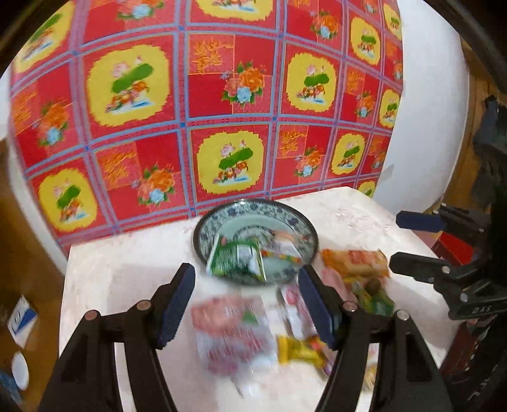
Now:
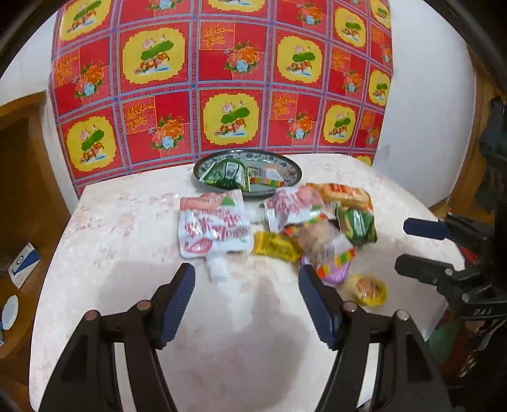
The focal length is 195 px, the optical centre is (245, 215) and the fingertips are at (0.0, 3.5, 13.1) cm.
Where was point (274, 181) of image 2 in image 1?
[290, 256]
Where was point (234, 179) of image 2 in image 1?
[247, 267]
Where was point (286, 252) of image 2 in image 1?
[311, 358]
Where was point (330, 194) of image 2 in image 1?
[349, 267]
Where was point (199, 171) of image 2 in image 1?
[200, 239]
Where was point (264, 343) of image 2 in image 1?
out of view
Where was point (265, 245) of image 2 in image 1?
[291, 357]
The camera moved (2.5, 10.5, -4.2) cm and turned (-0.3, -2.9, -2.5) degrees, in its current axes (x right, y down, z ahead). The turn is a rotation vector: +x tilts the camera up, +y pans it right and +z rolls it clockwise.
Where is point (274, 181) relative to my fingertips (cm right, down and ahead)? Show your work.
Same point in image 1: (290, 256)
Lens distortion: small
Corrected for the turn = (290, 256) rotated by (0.3, 2.9, 2.5) degrees = (299, 258)
Shift in y = 258 − 181 = 77 px
Pixels from centre = 258 − 215 = 43 px
Depth = (focal length × move down − pixels from centre × move ahead) ÷ shift = (195 × 10.5 − 43 × (-4.2)) ÷ 77 = (2047.5 − (-180.6)) ÷ 77 = 2228.1 ÷ 77 = 28.9 cm
Right of the camera ≈ 4.4 cm
Down from the camera ≈ -5.3 cm
From the fingertips = (right, down, depth) − fingertips = (4.4, -5.3, 28.9) − (0.0, 3.5, 13.1) = (4.4, -8.8, 15.8) cm
Between the fingers? no
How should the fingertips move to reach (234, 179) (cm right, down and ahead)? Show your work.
Same point in image 1: (247, 267)
Lens distortion: small
Corrected for the turn = (247, 267) rotated by (0.3, 2.9, 2.5) degrees = (255, 266)
Shift in y = 266 − 179 = 87 px
Pixels from centre = 266 − 215 = 51 px
Depth = (focal length × move down − pixels from centre × move ahead) ÷ shift = (195 × 10.5 − 51 × (-4.2)) ÷ 87 = (2047.5 − (-214.2)) ÷ 87 = 2261.7 ÷ 87 = 26.0 cm
Right of the camera = (x − centre x) × depth ÷ focal length = (234 − 245) × 26.0 ÷ 195 = -1.5 cm
Down from the camera = (y − centre y) × depth ÷ focal length = (179 − 215) × 26.0 ÷ 195 = -4.8 cm
From the fingertips = (right, down, depth) − fingertips = (-1.5, -4.8, 26.0) − (0.0, 3.5, 13.1) = (-1.5, -8.3, 12.9) cm
Between the fingers? no
